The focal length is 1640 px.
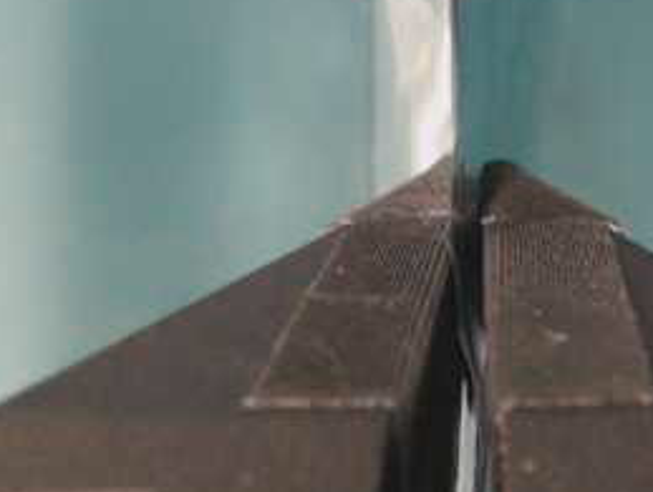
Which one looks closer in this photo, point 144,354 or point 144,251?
point 144,354

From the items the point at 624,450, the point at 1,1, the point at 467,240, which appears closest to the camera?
the point at 624,450

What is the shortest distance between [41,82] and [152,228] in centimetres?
3.6

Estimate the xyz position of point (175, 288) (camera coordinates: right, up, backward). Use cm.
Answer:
(-3.0, -0.8, -33.5)

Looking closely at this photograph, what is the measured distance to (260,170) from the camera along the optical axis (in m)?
0.324

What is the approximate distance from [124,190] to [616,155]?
0.319ft

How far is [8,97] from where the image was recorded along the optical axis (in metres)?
0.318

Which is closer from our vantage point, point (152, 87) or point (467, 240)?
point (467, 240)

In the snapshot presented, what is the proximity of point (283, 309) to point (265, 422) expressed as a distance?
19 mm

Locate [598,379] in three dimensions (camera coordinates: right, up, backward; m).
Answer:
(0.016, -0.008, -0.095)

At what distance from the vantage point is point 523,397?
0.313 ft

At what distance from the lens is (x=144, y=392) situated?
96mm

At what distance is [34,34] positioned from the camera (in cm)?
31.2

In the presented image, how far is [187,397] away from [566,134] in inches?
9.26

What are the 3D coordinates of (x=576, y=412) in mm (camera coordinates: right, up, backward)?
(14, -9, -91)

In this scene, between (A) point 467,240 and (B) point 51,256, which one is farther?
(B) point 51,256

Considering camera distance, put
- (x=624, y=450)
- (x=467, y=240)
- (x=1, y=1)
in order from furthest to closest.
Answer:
1. (x=1, y=1)
2. (x=467, y=240)
3. (x=624, y=450)

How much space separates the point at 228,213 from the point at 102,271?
2.8 centimetres

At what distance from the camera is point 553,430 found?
0.089 m

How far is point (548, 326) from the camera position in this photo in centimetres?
10.5

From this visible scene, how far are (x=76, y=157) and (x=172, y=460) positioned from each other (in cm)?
24.1

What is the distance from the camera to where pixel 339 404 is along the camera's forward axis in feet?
0.311

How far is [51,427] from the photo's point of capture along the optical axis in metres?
0.092
